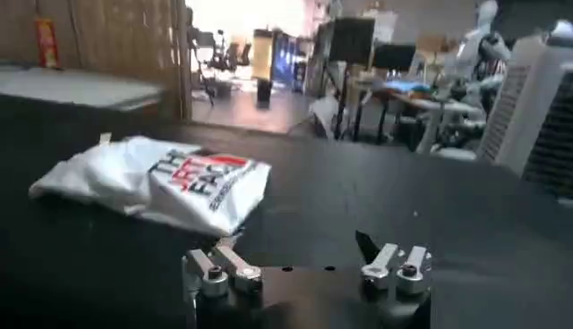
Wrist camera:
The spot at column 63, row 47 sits 59.7 inches from the camera.
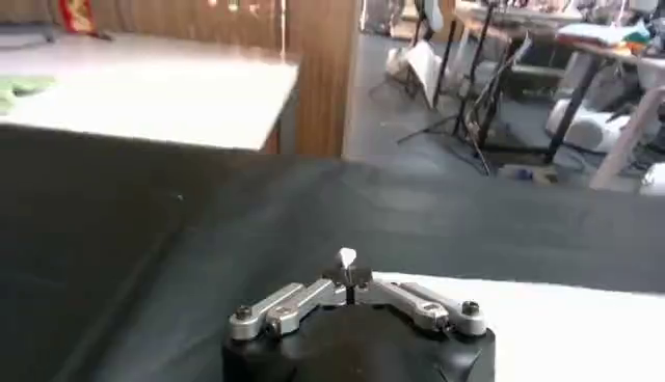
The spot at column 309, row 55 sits 35.4 inches from the camera.
